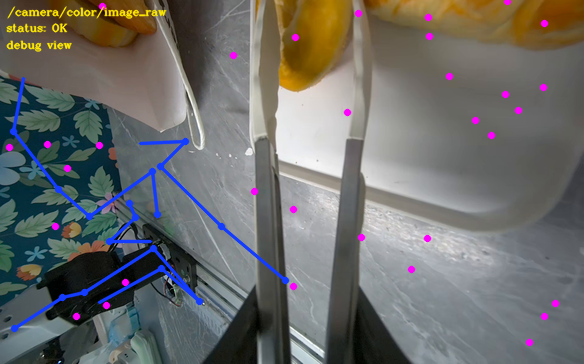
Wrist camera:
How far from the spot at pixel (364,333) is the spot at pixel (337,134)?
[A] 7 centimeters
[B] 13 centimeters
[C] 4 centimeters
B
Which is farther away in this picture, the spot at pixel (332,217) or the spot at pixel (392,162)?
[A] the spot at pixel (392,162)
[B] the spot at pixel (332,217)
B
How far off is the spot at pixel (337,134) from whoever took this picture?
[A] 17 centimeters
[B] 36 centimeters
A
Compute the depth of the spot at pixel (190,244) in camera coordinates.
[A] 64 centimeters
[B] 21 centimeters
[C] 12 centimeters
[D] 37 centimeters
D
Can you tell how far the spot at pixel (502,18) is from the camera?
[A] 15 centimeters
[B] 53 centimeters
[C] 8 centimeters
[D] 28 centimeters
C
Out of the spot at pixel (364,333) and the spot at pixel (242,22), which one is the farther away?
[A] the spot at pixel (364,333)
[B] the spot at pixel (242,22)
B
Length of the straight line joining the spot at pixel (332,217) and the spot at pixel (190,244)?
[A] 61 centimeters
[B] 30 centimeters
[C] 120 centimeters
B
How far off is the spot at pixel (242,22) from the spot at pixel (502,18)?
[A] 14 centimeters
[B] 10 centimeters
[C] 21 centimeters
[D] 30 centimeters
C
